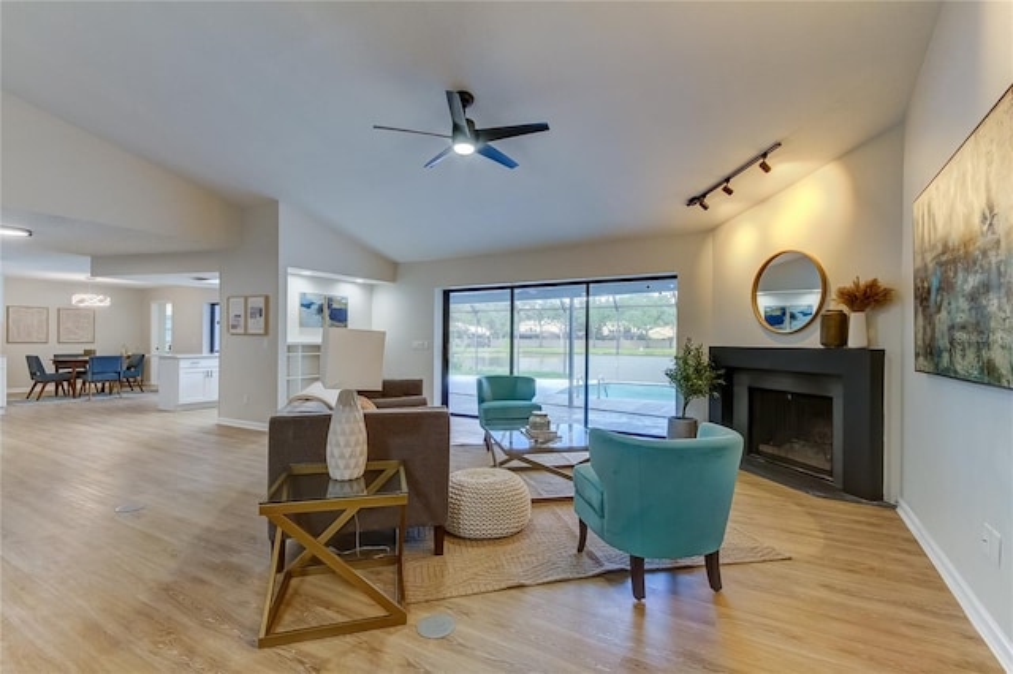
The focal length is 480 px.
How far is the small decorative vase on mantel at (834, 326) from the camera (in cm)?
386.9
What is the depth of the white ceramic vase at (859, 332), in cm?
376.4
